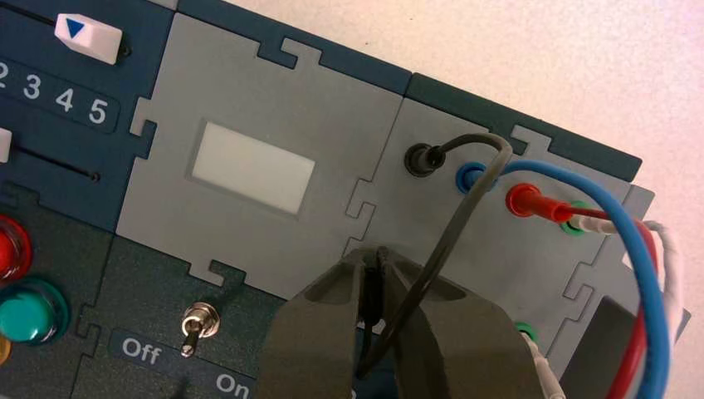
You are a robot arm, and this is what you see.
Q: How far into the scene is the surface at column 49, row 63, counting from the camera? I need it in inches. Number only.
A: 5.6
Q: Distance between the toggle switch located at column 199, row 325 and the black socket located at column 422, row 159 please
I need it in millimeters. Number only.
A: 115
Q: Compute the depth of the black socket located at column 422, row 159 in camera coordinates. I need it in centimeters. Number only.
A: 14.0
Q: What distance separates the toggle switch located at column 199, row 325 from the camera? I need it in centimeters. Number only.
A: 14.8
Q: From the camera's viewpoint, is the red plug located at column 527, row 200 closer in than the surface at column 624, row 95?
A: yes
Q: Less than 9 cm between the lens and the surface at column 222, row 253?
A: no
